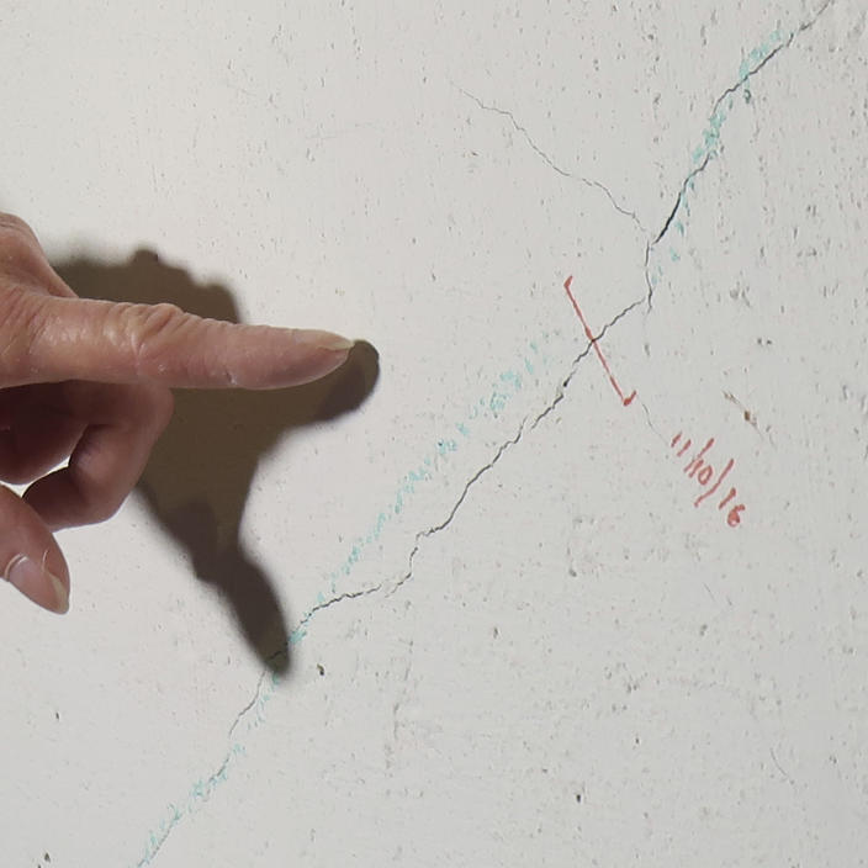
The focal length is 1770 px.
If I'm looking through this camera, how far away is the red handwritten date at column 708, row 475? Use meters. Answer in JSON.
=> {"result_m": 0.502}
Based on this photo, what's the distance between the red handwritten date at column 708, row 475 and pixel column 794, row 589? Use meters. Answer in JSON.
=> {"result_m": 0.040}
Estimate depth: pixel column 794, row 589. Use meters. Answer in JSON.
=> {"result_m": 0.490}
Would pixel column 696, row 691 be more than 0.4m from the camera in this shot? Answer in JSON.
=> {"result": true}
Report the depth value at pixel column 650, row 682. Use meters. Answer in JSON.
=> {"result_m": 0.517}
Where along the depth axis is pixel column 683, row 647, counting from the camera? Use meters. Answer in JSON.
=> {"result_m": 0.510}
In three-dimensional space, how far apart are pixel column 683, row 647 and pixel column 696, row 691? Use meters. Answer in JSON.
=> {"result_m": 0.013}
